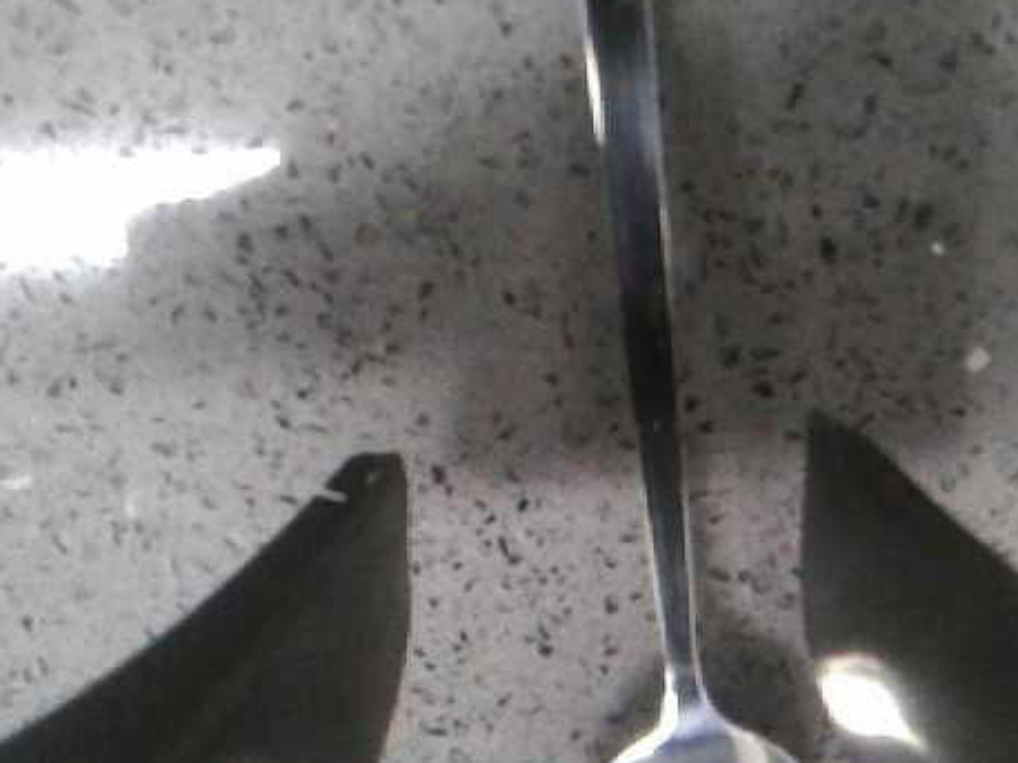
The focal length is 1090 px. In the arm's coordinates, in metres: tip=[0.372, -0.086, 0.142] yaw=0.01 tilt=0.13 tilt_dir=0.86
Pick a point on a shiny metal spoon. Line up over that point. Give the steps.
Shiny metal spoon: at (696, 752)
Going straight down, the gripper lands at: (599, 415)
Gap right in the picture ≈ 0.012 m
Gap up in the picture ≈ -0.052 m
Picture right, in the arm's axes = (cos(yaw), sin(yaw)) = (cos(0.01), sin(0.01)) = (1.000, 0.010)
Picture up, in the arm's axes = (-sin(yaw), cos(yaw)) = (-0.010, 1.000)
Move = gap right × picture right + gap up × picture up = 0.012 × (1.000, 0.010) + (-0.052) × (-0.010, 1.000) = (0.013, -0.052) m
New position = tip + move = (0.372, -0.086) + (0.013, -0.052) = (0.385, -0.138) m
Distance to move = √(0.013² + (-0.052)²) = 0.054 m
Already lined up (within 0.02 m)? 0.054 ≥ 0.02, so no
